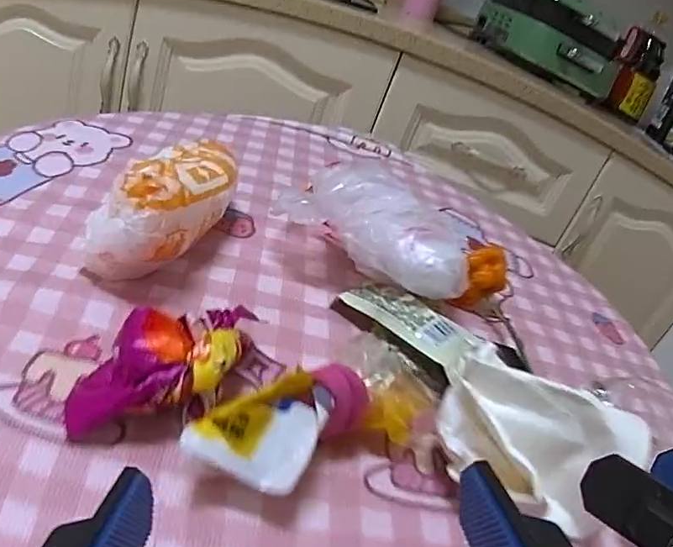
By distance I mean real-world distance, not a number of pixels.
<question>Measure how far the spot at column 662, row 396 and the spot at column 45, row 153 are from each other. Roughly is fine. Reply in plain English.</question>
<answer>45 centimeters or so.</answer>
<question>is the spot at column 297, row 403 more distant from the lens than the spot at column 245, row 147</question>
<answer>No</answer>
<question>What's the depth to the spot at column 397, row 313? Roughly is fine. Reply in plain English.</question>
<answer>The depth is 24 centimeters.</answer>
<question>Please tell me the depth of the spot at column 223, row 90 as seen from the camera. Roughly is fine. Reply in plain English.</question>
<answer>It's roughly 76 centimeters from the lens.</answer>
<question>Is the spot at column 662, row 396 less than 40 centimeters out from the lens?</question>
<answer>Yes</answer>
